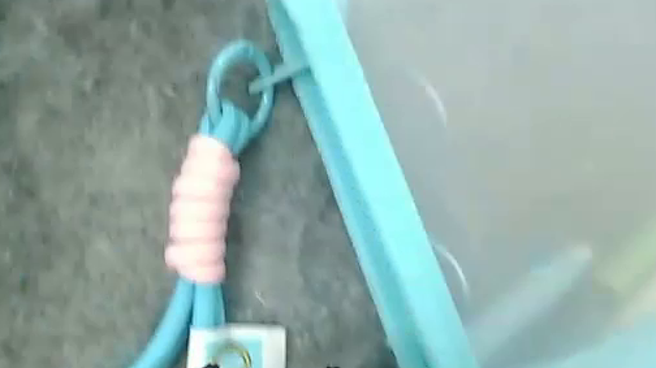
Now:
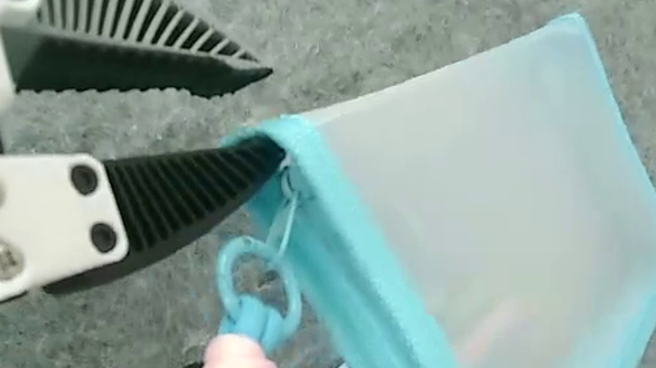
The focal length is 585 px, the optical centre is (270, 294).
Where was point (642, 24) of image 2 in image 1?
out of view
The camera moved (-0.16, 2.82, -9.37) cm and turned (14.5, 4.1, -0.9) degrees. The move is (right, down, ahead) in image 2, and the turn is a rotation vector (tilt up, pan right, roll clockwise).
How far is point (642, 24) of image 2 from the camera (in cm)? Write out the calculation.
Same point in image 1: out of view, so can't triangulate
Depth by eye ≈ 29.9 cm
